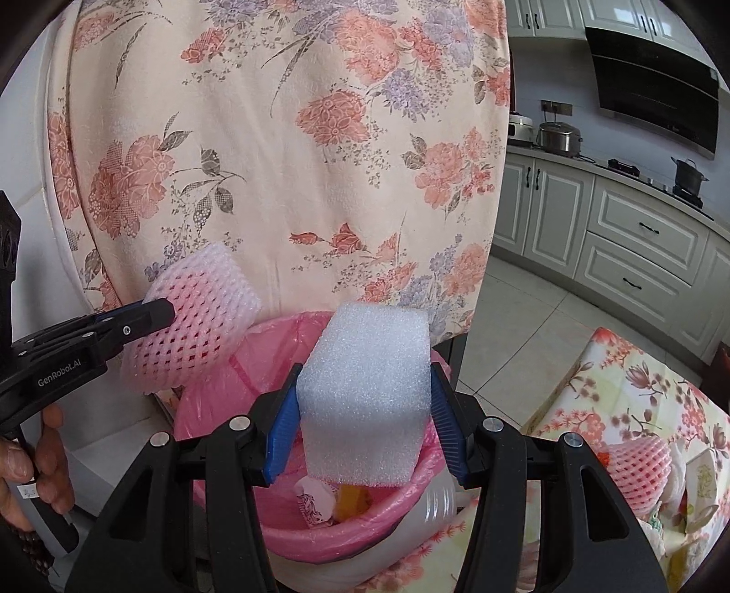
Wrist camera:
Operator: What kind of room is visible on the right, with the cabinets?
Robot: A kitchen
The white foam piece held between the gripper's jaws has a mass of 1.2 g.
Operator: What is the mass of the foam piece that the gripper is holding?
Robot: 1.2 g
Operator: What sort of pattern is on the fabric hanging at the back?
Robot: Flowers and leaves
Operator: Between the floral curtain seen at (283, 160) and the white foam block seen at (365, 397), what's closest to the camera?
Robot: the white foam block
Operator: I want the one farther from the camera, the point at (586, 431) or the point at (487, 504).
Robot: the point at (586, 431)
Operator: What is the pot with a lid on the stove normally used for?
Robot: Cooking food
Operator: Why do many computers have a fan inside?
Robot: The fan moves air through the computer to keep its parts from overheating.
Operator: Camera-to-bin seen at (273, 347) range? Measure in millimeters.
Robot: 313 mm
